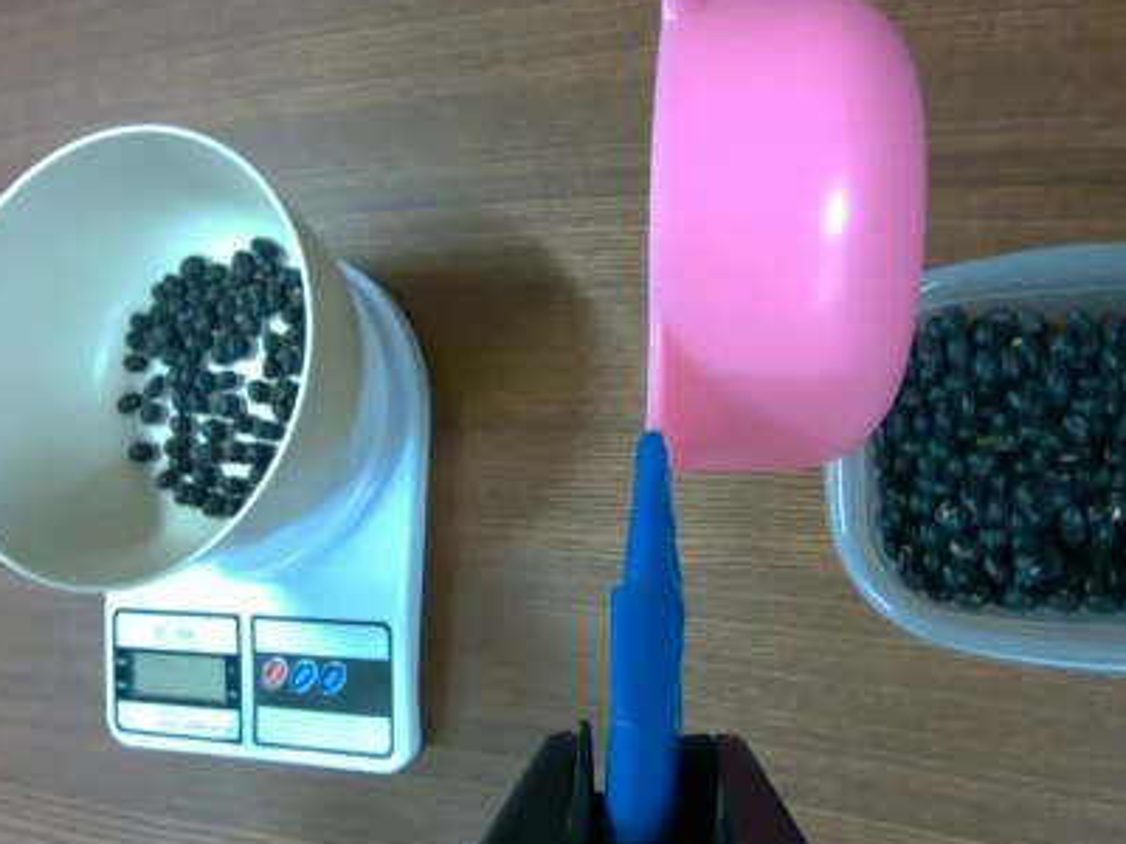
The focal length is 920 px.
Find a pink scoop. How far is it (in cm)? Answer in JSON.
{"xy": [789, 111], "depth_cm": 10.7}
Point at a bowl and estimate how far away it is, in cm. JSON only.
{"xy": [144, 195], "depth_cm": 35.8}
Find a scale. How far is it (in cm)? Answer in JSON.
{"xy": [263, 642], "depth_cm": 38.4}
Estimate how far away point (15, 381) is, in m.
0.362
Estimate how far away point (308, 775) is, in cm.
39.6
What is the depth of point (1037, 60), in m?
0.348
